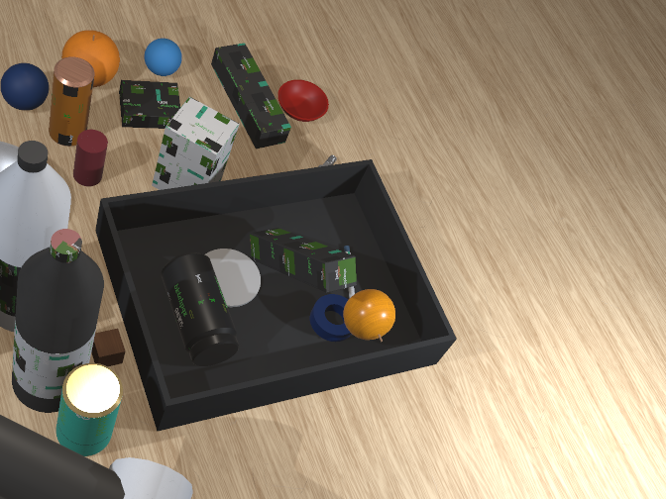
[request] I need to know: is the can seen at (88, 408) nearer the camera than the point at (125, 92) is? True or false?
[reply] True.
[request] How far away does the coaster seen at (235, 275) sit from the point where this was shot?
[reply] 1.38 metres.
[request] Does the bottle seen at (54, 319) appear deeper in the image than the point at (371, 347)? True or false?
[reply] False.
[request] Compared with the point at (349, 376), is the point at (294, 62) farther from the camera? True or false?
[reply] True.
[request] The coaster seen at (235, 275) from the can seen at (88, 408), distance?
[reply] 0.34 metres.
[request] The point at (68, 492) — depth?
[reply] 0.81 metres.
